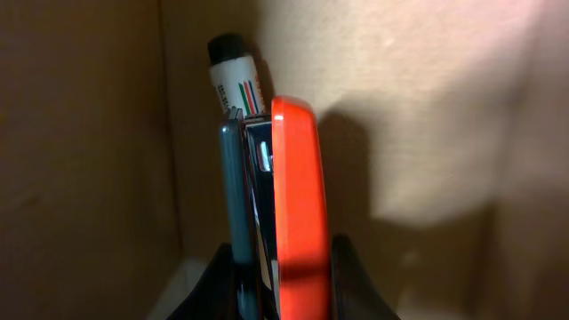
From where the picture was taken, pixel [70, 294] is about seventy-eight millimetres away.
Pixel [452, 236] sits one hundred thirteen millimetres from the camera.
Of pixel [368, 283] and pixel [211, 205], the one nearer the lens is pixel [368, 283].
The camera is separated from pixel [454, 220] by one hundred eleven millimetres.
